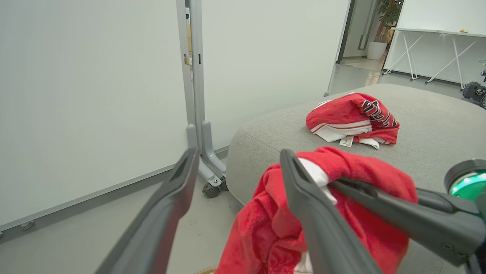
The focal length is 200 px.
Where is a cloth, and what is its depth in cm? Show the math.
Location: (353, 115)
Edges: (310, 112), (399, 125)
Size in pixels = √((399 - 310)² + (125 - 112)²) = 90 px
True size ≈ 19.7 cm
Distance = focal length · true size / size in pixels = 200 · 19.7 / 90 = 43.8 cm
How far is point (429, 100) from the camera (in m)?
0.796
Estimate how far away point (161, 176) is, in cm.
88.7
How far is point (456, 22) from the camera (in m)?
2.315
